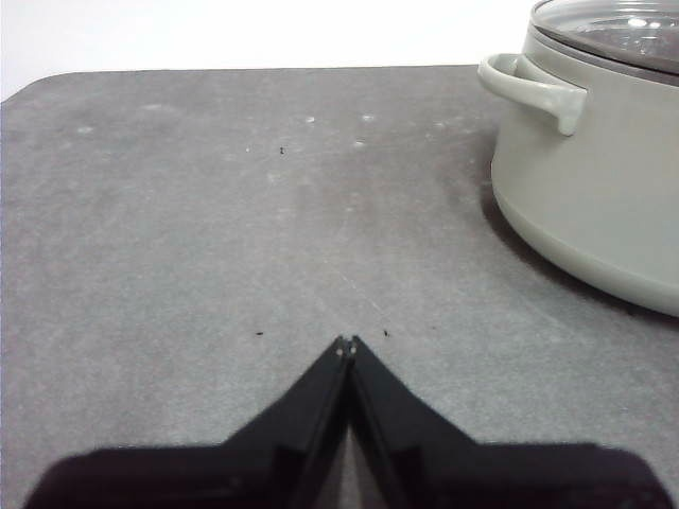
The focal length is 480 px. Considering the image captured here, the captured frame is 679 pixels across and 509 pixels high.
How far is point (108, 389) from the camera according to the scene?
0.816 feet

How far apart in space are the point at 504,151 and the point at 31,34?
26.30 inches

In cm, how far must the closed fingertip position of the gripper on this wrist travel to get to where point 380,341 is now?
14.5

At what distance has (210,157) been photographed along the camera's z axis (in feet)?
1.522

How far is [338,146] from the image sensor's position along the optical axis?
1.588 ft

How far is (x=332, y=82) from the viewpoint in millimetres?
645

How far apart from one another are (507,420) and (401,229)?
169 millimetres

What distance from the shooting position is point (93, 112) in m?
0.560

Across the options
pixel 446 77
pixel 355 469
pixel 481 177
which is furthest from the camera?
pixel 446 77

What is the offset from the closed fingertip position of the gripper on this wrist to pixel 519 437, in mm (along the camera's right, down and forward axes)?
(81, 59, 94)

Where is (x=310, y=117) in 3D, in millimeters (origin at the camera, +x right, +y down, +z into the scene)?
(-42, -157, 548)

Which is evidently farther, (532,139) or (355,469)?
(532,139)

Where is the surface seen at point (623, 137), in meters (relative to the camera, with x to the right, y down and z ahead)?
(0.135, -0.058, 0.236)

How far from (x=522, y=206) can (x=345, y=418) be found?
9.32 inches

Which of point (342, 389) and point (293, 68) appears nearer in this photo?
point (342, 389)

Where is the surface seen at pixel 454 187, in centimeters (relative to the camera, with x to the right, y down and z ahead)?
(9.3, -5.9, 41.8)

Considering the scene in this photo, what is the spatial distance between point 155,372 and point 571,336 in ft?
0.760

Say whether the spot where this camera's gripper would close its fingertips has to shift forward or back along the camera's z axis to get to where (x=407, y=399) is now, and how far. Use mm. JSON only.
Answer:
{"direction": "back", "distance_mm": 39}

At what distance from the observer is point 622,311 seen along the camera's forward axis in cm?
29.3

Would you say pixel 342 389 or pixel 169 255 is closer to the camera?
pixel 342 389

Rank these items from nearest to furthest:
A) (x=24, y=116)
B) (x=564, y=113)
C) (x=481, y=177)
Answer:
1. (x=564, y=113)
2. (x=481, y=177)
3. (x=24, y=116)

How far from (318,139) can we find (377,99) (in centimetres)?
13.8

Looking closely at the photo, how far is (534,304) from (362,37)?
21.20 inches

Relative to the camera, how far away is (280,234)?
0.360 metres

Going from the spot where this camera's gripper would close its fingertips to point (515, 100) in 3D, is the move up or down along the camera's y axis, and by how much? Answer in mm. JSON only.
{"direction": "up", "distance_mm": 110}

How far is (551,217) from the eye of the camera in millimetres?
287

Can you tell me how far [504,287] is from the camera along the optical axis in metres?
0.311
